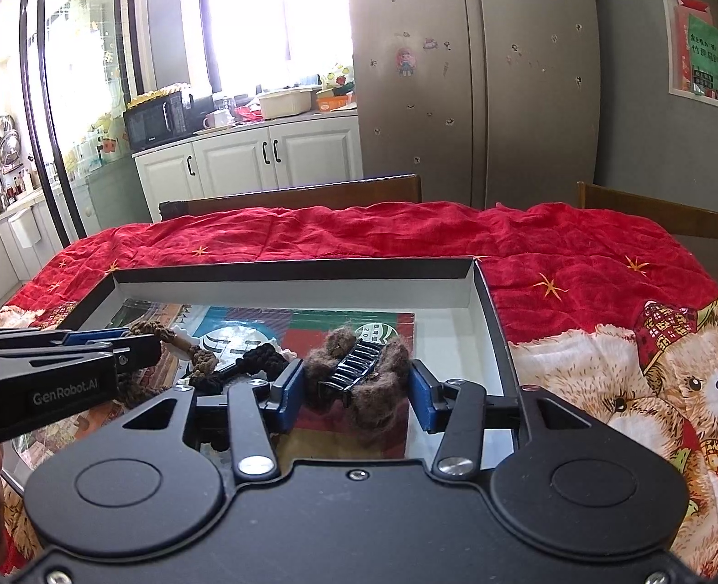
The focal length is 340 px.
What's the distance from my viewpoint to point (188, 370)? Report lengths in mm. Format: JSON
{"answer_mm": 201}
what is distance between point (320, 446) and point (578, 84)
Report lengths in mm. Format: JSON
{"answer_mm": 1340}
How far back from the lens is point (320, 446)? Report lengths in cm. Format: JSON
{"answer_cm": 15.5}
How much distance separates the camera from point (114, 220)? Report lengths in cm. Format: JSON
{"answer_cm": 167.7}
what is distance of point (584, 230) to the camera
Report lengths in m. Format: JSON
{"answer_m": 0.316}
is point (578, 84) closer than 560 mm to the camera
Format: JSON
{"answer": false}
